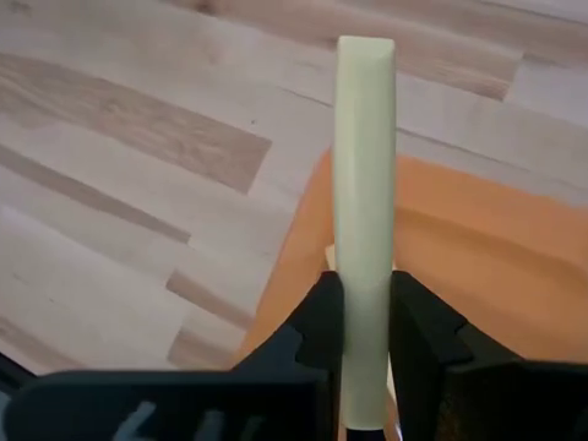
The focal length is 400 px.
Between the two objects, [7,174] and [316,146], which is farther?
[7,174]

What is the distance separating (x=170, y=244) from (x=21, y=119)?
0.661ft

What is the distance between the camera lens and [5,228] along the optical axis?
1.150 feet

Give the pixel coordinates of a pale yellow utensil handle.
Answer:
(365,159)

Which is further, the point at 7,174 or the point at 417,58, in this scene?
the point at 7,174

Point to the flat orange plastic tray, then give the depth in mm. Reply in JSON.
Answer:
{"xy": [511, 265], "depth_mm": 247}

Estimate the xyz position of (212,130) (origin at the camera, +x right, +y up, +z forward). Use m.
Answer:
(-0.065, 0.072, 0.325)

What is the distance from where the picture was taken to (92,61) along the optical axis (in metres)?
0.373

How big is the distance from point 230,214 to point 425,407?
249 millimetres

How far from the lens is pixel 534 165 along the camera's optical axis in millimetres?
257

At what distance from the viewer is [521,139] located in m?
0.264

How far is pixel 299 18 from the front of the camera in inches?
13.02

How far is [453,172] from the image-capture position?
0.886 feet

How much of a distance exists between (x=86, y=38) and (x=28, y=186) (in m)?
0.147

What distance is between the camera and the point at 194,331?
288 mm

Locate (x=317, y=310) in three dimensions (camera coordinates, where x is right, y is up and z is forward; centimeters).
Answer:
(0.5, -1.8, 8.0)

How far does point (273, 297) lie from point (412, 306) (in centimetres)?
20.7

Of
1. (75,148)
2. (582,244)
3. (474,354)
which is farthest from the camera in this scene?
(75,148)

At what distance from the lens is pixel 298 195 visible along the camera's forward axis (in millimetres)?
294
